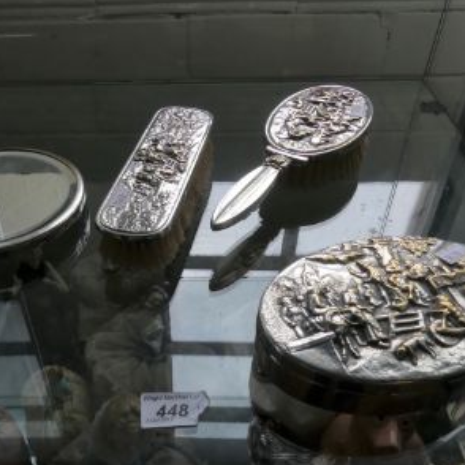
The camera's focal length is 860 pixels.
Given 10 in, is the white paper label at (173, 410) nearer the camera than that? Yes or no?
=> No.
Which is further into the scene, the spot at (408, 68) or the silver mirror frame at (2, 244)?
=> The spot at (408, 68).
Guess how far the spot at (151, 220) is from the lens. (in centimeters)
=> 53 cm.
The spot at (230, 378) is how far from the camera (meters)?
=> 0.50 m.
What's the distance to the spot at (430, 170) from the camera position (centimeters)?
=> 65 cm.
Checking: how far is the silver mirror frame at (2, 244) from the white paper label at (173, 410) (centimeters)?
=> 15 cm.
